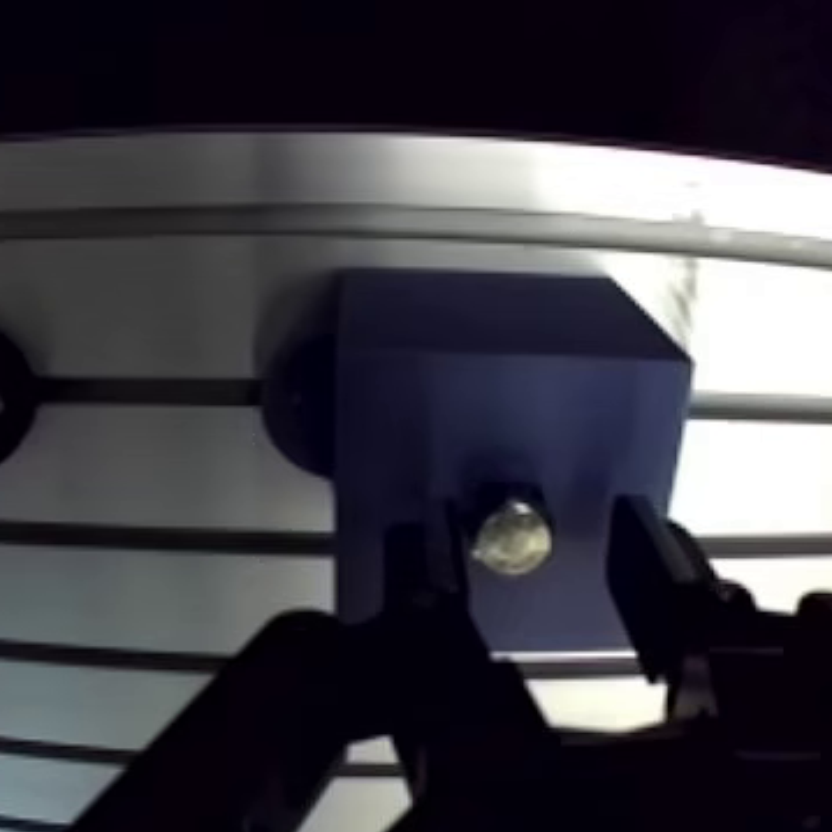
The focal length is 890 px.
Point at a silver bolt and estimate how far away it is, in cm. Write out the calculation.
Position in the image: (513, 545)
Endpoints: (489, 566), (541, 513)
Apparent size = √((541 - 489)² + (566 - 513)²) = 74 px
Actual size ≈ 1.5 cm
Distance = focal length × actual size / apparent size = 890 × 1.5 / 74 = 18.0 cm
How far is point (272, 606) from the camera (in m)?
0.285
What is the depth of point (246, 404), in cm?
25.7
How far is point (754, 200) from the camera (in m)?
0.229
